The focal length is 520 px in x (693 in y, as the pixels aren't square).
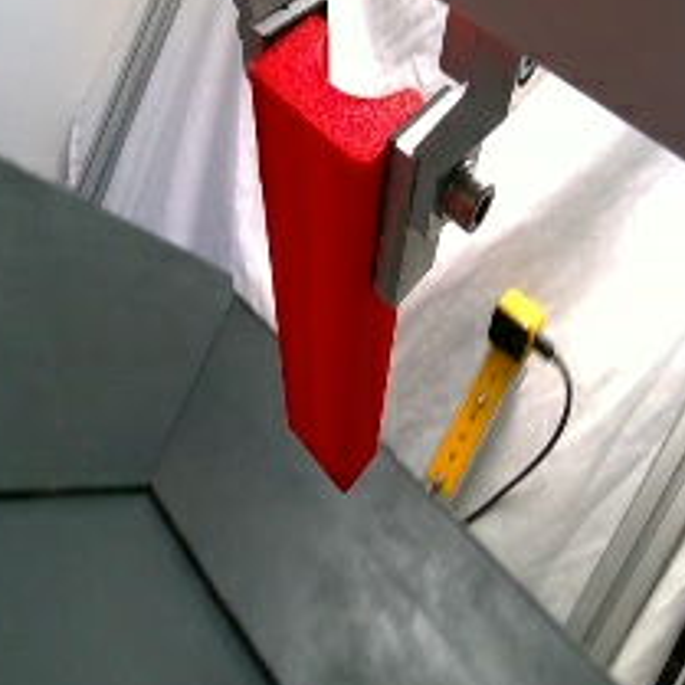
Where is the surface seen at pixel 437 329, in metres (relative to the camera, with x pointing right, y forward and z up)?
(0.113, 0.624, 0.012)

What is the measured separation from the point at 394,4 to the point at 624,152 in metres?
0.37

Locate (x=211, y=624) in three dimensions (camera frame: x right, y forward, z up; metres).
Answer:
(-0.112, 0.436, -0.180)

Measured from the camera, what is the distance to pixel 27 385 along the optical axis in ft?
1.32

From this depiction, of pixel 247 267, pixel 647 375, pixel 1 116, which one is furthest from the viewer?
pixel 1 116

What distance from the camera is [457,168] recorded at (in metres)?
0.11

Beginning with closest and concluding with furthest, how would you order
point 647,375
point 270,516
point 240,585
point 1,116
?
point 240,585 → point 270,516 → point 647,375 → point 1,116

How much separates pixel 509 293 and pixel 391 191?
0.46m

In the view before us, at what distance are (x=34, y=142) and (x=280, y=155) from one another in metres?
0.99

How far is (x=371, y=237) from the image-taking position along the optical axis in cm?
12.6

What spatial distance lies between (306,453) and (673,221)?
42.2cm

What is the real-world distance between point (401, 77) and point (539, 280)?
30.9 cm

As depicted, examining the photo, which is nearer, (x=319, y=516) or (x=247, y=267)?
(x=319, y=516)

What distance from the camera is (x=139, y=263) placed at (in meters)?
0.52

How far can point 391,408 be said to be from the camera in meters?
0.65

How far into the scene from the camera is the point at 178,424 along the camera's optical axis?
546mm

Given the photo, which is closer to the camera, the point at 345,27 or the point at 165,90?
the point at 345,27

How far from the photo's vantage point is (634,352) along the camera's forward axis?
0.55 meters

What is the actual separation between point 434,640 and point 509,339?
0.23 meters

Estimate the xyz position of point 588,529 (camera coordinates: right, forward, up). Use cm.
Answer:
(25.4, 55.2, -14.5)

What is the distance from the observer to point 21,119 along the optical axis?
87.2cm

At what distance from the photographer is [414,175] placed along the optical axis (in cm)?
10.8

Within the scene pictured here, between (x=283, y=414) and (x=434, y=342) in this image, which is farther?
(x=434, y=342)
